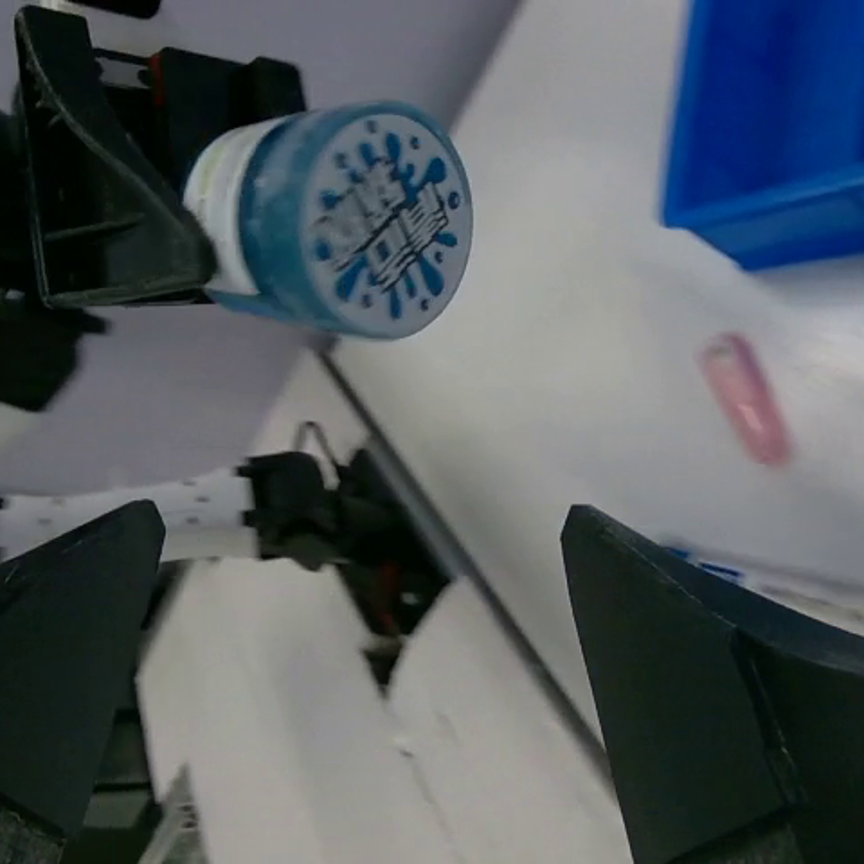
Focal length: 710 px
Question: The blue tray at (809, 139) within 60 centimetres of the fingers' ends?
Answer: yes

